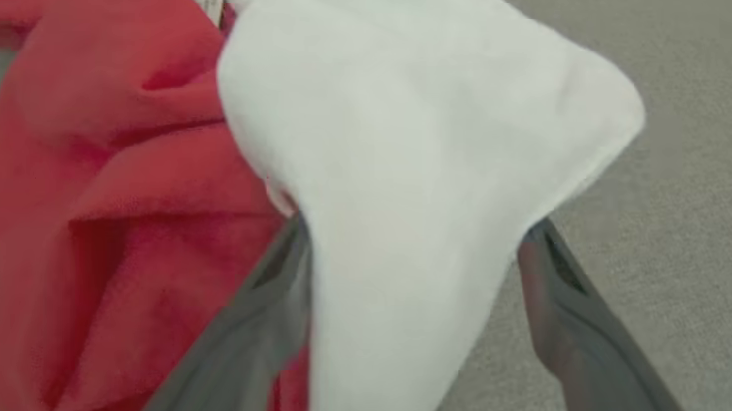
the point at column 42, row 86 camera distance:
14.2 cm
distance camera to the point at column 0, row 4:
17.8 cm
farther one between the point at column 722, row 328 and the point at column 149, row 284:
The point at column 722, row 328
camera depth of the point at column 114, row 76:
13.2 cm
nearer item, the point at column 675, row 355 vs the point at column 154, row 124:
The point at column 154, row 124
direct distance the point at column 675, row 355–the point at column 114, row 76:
21.0 cm
